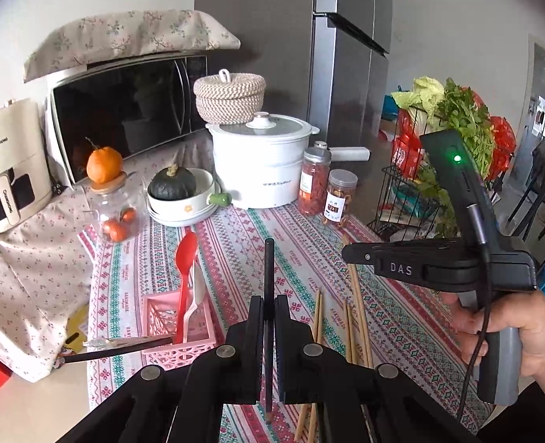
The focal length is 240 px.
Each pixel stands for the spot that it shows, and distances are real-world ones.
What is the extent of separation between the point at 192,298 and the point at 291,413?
0.189m

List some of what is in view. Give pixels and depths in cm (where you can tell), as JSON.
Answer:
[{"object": "air fryer", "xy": [7, 163]}, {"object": "microwave", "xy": [127, 108], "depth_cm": 49.1}, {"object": "pink perforated basket", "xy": [171, 325]}, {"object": "green squash", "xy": [177, 194], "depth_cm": 47.8}, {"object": "red spoon", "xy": [186, 256], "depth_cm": 25.6}, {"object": "black chopstick", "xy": [269, 274]}]

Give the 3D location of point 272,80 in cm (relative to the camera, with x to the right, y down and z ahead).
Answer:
(0.1, -48.3, 73.2)

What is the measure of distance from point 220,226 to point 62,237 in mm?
449

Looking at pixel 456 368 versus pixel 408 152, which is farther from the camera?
pixel 408 152

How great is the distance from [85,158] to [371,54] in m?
1.153

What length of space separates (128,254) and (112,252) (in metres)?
0.047

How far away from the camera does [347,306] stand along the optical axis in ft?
1.179

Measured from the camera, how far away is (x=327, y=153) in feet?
1.642

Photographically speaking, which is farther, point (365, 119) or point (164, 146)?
point (365, 119)

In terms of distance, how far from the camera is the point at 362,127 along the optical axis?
1.060 m

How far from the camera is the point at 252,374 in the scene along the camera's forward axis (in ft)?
0.220

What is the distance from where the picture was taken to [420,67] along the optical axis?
1.985m

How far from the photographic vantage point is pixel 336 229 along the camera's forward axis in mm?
536

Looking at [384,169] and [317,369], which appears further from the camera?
[384,169]

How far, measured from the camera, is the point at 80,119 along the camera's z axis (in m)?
0.393

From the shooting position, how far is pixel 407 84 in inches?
86.40

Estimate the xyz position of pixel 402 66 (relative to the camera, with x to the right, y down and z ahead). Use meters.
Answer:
(1.519, -1.868, 2.137)
